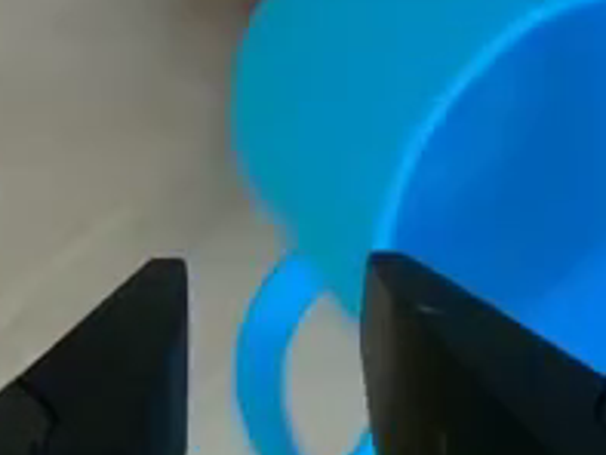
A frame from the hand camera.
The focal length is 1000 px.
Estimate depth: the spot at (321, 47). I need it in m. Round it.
0.19 meters.

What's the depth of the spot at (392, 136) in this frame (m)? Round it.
0.16 meters.

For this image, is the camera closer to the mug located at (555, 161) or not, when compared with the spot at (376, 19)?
No.

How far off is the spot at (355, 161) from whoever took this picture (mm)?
168 millimeters.

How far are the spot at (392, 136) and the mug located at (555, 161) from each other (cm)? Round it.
9 centimeters.

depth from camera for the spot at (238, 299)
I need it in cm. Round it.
26 centimeters.

